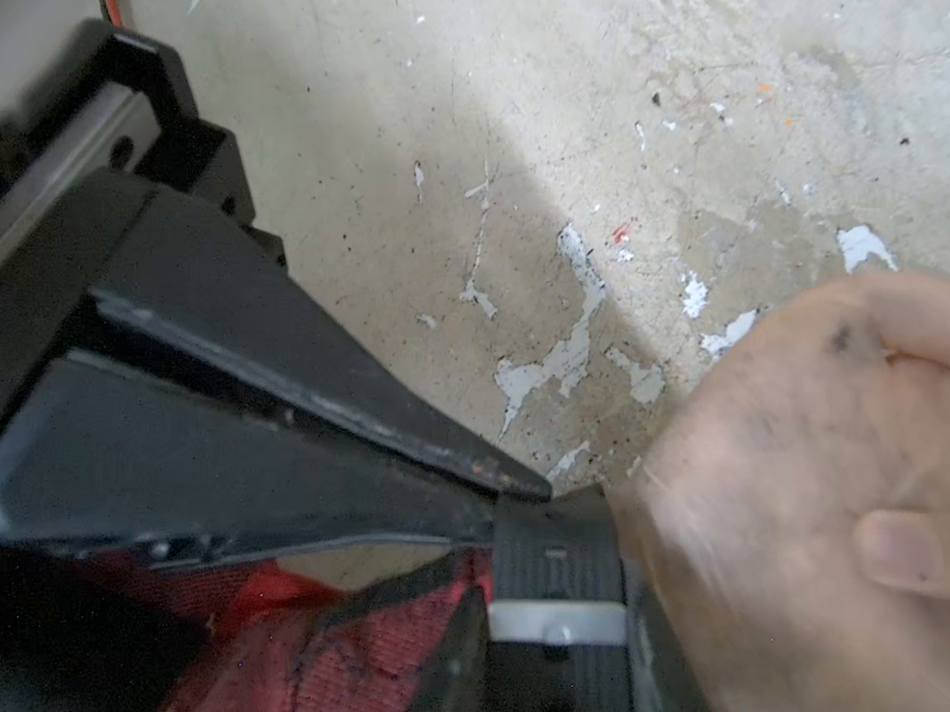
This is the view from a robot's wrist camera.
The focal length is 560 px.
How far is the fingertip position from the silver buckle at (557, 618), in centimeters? Approximately 1.0 cm
